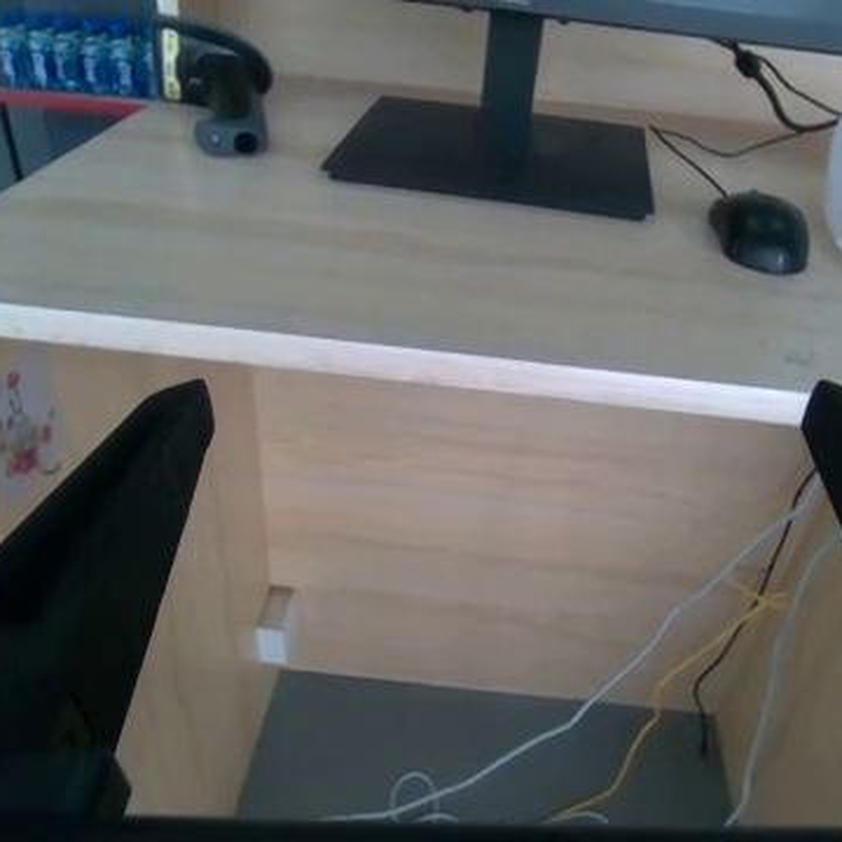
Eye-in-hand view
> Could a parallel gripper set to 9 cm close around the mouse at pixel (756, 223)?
yes
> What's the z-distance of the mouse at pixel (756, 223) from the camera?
46.1 cm
